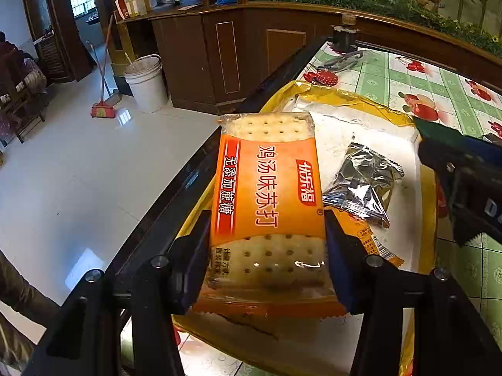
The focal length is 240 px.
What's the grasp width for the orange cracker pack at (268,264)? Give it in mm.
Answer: 51
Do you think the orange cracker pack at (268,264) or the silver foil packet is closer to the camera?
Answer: orange cracker pack
